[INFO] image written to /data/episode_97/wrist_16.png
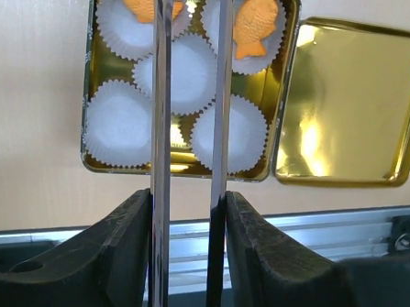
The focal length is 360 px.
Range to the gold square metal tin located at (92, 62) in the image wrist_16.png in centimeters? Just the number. 29.5
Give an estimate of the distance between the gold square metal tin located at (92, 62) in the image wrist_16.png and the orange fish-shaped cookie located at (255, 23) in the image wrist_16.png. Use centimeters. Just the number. 14.3
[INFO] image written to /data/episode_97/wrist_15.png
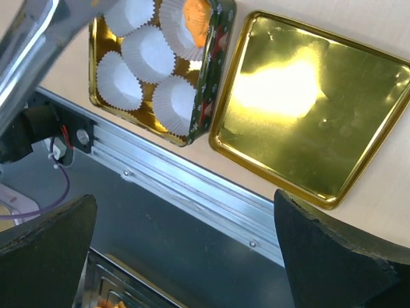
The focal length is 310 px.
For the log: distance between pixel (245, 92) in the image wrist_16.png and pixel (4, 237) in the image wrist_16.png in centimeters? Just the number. 27.5
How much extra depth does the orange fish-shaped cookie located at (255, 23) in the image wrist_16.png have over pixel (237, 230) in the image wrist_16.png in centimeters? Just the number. 21.2
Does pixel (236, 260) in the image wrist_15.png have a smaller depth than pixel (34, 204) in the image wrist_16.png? no
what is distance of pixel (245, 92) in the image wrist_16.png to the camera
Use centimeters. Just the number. 33.8
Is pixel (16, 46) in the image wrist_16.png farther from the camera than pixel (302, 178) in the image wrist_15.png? no
